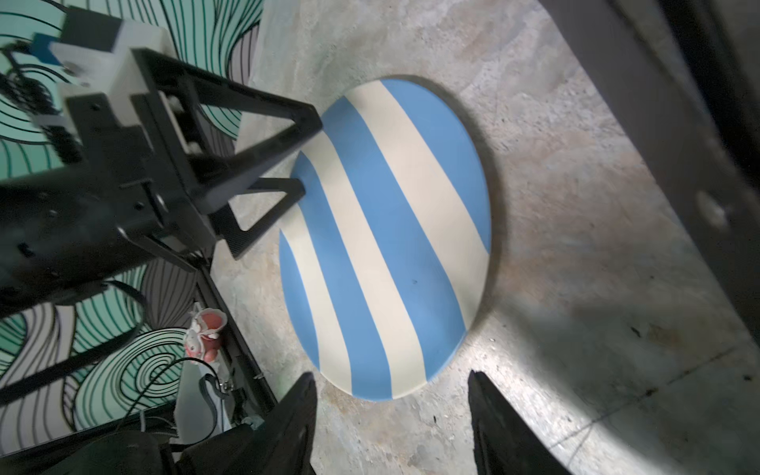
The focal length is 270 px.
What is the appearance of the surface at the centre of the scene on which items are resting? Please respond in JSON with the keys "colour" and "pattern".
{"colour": "grey", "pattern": "mottled"}
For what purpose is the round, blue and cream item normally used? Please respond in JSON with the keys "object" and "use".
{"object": "plate", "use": "serving or holding food"}
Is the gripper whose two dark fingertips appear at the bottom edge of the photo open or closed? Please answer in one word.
Open
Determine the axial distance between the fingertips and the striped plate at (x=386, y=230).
9.4 centimetres
